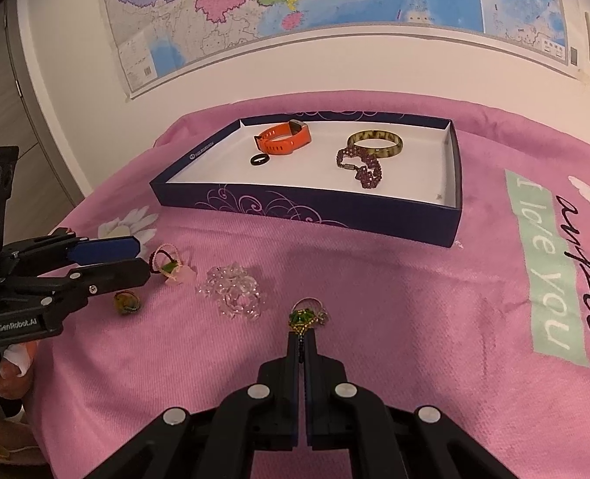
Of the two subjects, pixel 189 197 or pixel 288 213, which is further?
pixel 189 197

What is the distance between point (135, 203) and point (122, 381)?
0.26 metres

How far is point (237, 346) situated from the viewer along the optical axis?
137 millimetres

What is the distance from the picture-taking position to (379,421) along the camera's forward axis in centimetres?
5.6

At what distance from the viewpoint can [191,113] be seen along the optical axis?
1.697 feet

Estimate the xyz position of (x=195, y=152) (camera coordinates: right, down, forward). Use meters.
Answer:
(-0.130, -0.119, 0.325)

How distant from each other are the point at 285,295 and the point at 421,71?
36.4 cm

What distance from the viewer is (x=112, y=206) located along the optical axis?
0.34 meters

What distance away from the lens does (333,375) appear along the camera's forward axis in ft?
0.27

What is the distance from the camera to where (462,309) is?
0.12 meters

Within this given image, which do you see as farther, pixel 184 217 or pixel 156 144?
pixel 156 144

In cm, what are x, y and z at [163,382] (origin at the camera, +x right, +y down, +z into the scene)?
(-7.7, 8.0, 12.5)

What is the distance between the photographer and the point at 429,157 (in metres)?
0.25

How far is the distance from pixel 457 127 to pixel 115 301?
44.1 cm

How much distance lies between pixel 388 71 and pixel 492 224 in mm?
285

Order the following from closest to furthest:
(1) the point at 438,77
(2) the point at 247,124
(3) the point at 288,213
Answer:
(3) the point at 288,213
(1) the point at 438,77
(2) the point at 247,124

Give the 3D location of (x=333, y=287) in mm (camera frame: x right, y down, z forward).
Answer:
(23, 28, 155)

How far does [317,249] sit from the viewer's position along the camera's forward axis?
0.18m

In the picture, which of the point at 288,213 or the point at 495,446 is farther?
the point at 288,213

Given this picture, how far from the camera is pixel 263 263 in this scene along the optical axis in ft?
0.60

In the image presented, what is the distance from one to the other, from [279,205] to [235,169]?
0.13m

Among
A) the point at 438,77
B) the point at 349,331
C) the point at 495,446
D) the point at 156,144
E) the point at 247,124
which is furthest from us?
the point at 156,144

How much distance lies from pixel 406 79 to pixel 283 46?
0.663ft
